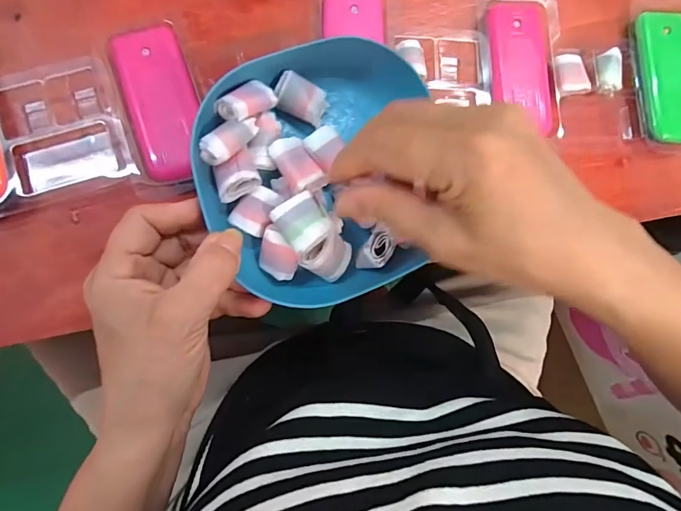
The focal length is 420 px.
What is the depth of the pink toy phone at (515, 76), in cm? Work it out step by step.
Opposite edges: (533, 2), (545, 136)
Real span parallel to the image plane ≈ 10.1 cm
Span in the image = √((545 - 533)² + (136 - 2)²) = 135 px
Distance = focal length × real span / span in the image = 420 × 10.1 / 135 = 31.4 cm
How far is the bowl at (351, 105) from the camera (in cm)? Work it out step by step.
Opposite edges: (309, 42), (309, 309)
Real span parallel to the image plane ≈ 15.5 cm
Span in the image = 309 - 42 = 267 px
Distance = focal length × real span / span in the image = 420 × 15.5 / 267 = 24.4 cm
